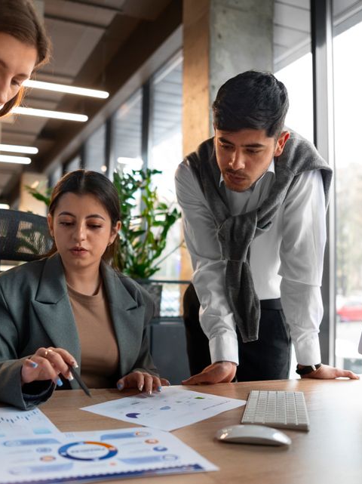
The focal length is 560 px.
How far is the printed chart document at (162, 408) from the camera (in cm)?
101.8
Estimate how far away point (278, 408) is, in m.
0.99
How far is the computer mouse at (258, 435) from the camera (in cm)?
79.7
